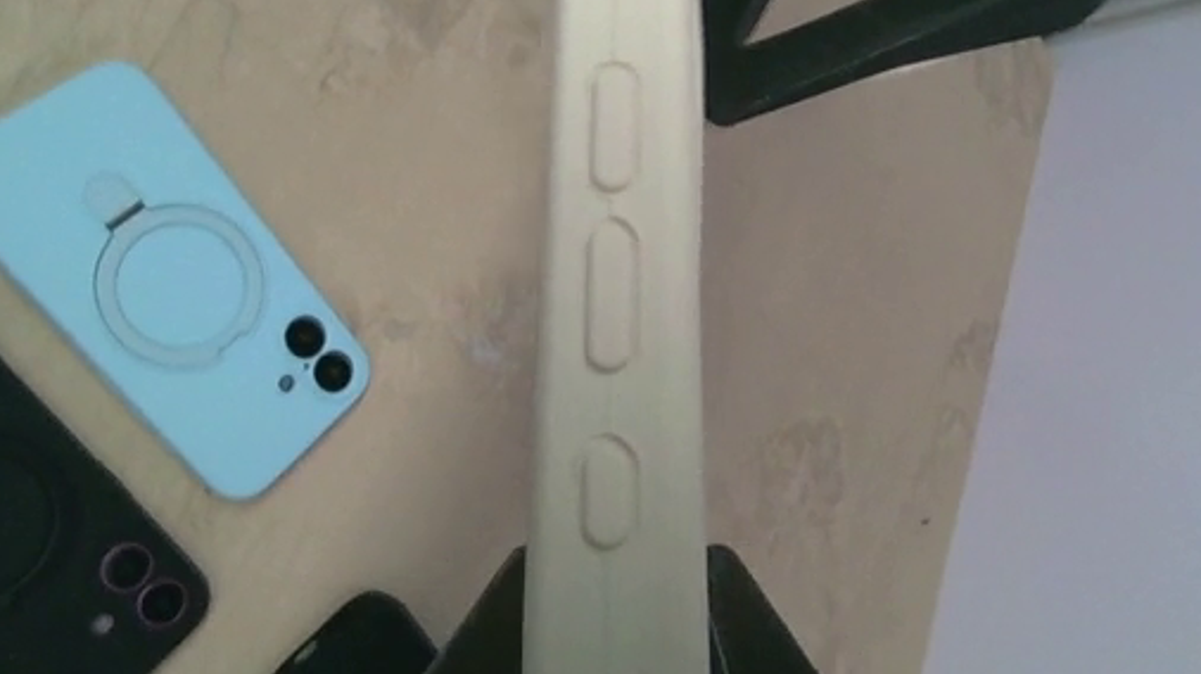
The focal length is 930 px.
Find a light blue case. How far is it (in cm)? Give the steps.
Position in the image: (91, 191)
Endpoints: (17, 109), (318, 434)
Size in pixels = √((318 − 17)² + (434 − 109)²) = 443 px
Real size ≈ 15.0 cm
Depth = focal length × real size ÷ size in pixels = 930 × 15.0 ÷ 443 = 31.5 cm
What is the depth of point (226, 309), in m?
0.332
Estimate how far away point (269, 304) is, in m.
0.342
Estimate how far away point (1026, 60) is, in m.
0.815
